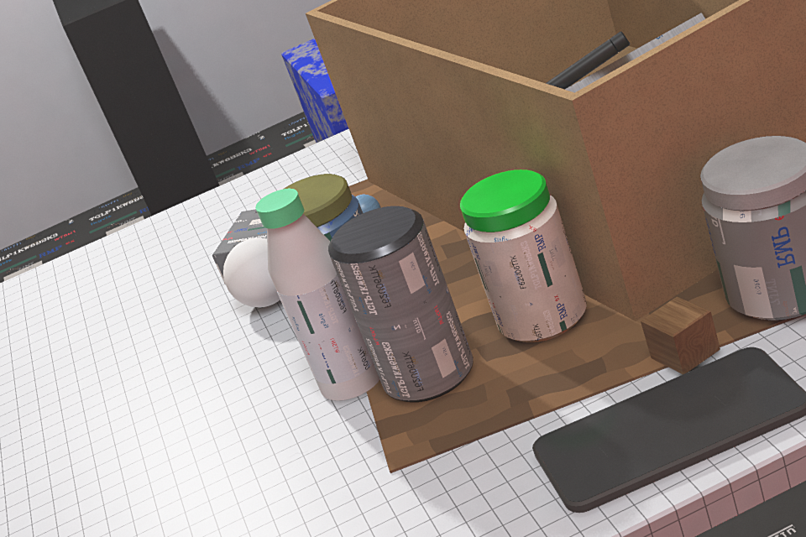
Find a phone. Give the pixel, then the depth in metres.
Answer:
(668, 428), 0.814 metres

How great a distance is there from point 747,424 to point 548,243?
18.9 centimetres

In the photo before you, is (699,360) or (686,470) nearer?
(686,470)

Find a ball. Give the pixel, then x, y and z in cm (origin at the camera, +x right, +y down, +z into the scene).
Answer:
[250, 273], at (-12.1, 0.4, 108.9)

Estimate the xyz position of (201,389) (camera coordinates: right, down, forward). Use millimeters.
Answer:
(-154, 93, 1045)

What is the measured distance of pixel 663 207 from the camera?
91.4 centimetres

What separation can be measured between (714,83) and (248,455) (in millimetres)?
404

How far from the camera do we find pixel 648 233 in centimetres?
91.4

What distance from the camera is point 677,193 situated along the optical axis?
36.06 inches

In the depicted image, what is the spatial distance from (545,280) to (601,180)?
3.20 inches

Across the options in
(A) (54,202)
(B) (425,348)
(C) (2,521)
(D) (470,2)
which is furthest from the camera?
(A) (54,202)

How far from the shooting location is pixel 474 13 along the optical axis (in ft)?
4.12

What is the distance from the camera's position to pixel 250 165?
373.8cm

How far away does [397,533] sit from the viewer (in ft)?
2.71

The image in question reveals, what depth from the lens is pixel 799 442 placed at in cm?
78.0

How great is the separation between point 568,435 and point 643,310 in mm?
135

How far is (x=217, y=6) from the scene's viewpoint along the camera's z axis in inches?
148.06

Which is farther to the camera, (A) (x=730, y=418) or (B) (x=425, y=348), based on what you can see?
(B) (x=425, y=348)

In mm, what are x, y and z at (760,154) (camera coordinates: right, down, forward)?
(226, -72, 866)
